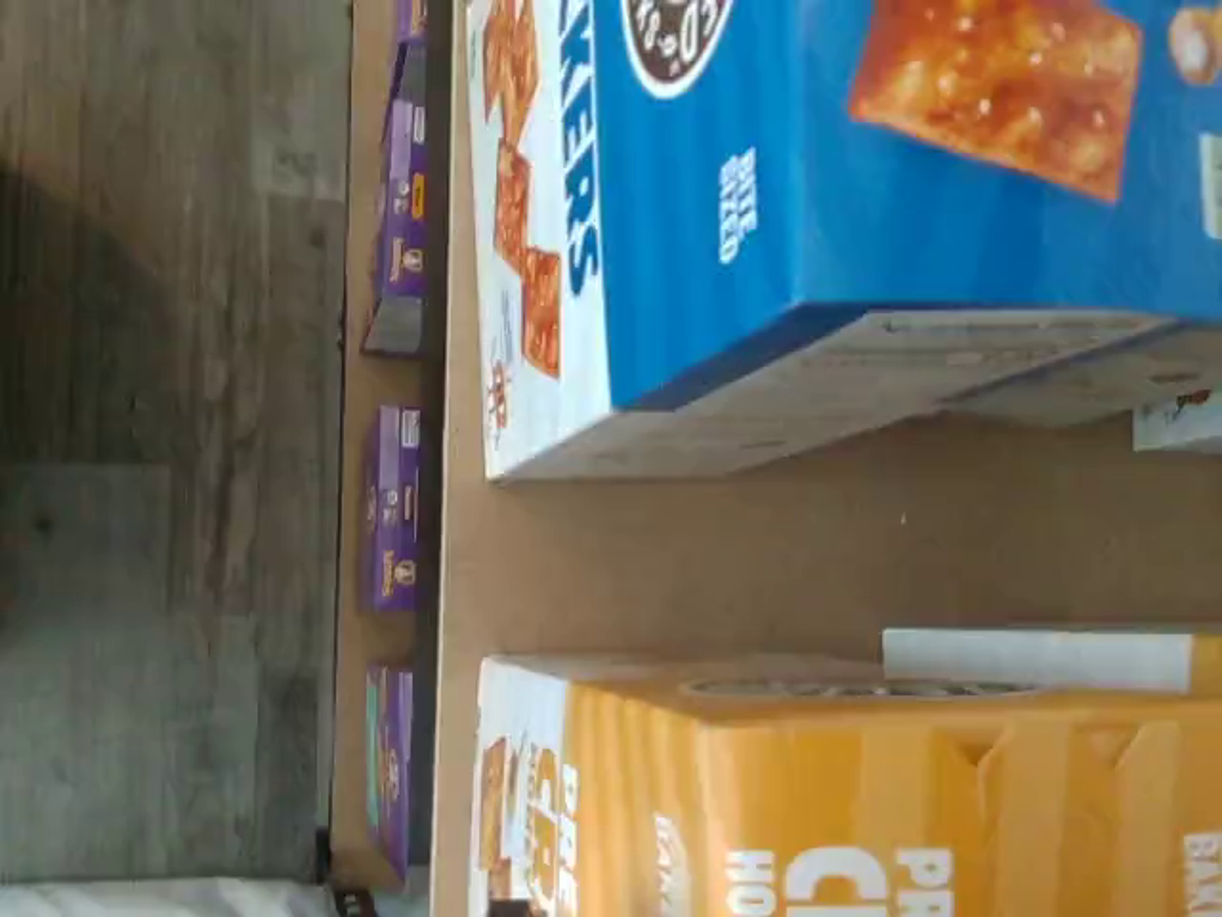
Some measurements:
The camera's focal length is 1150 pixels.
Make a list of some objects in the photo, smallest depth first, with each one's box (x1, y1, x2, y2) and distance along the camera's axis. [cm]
1. blue cracker box: [466, 0, 1222, 478], 15.6 cm
2. yellow cracker box: [884, 629, 1222, 695], 23.7 cm
3. purple box: [359, 405, 420, 613], 76.5 cm
4. purple box: [363, 99, 426, 355], 78.8 cm
5. purple box: [367, 667, 412, 881], 80.8 cm

